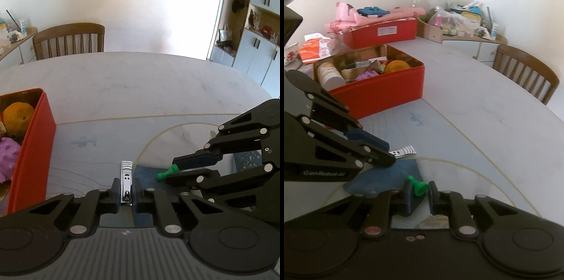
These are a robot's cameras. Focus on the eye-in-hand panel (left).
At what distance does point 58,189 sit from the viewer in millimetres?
158

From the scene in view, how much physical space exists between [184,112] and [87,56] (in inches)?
12.55

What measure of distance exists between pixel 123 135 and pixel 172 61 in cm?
32.9

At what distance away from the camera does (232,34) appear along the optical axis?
85.15 inches

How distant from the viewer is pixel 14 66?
0.367m

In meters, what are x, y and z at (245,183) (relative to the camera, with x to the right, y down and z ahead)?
(0.080, 0.032, 0.099)

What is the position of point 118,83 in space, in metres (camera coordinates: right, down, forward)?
(-0.042, -0.116, 0.312)

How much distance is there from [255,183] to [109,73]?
337 mm

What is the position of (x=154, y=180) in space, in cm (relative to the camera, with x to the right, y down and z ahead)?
(1.8, 4.6, 18.2)

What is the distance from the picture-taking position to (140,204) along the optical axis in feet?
0.317

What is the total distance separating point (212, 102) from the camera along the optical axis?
1.016ft

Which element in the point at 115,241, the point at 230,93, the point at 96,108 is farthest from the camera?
the point at 230,93

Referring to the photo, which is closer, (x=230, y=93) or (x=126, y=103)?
(x=126, y=103)

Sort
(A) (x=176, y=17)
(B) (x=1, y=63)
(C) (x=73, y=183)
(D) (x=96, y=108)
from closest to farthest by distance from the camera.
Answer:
(C) (x=73, y=183) → (D) (x=96, y=108) → (B) (x=1, y=63) → (A) (x=176, y=17)

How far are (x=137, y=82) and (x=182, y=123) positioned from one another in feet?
0.444

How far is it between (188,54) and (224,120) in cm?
111.4

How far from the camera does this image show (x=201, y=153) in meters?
0.157

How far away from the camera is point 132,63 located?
386 mm

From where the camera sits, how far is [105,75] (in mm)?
330

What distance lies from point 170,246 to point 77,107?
0.252 meters

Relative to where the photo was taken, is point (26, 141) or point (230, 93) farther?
point (230, 93)

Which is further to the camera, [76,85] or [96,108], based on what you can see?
[76,85]

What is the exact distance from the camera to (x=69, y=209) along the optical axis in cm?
7.9
